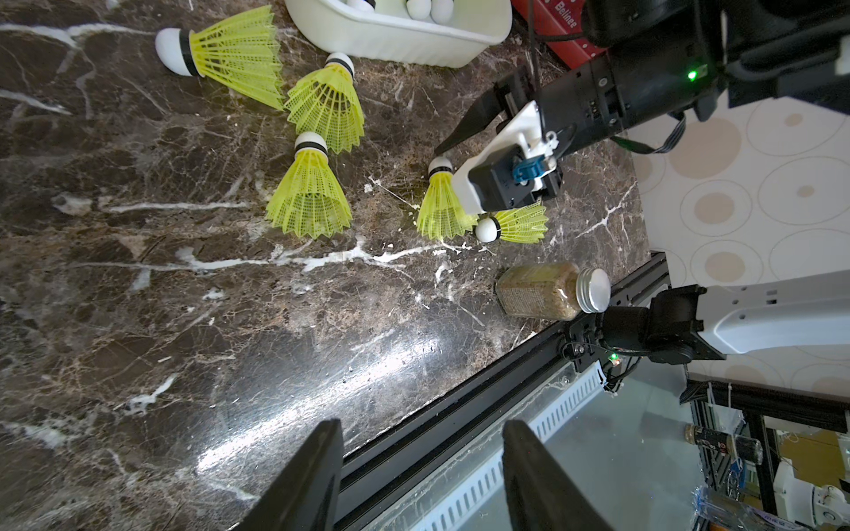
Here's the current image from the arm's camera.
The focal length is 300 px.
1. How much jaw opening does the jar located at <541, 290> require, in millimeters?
58
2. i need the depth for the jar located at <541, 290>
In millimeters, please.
320
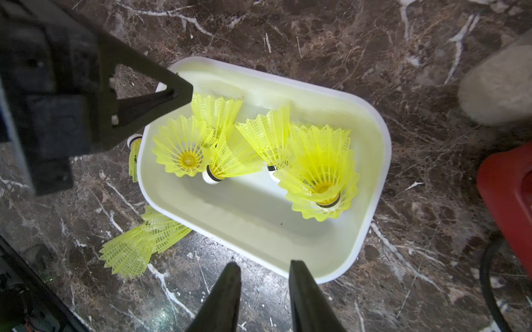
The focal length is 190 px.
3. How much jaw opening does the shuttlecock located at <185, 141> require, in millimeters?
67
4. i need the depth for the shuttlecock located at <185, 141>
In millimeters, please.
222
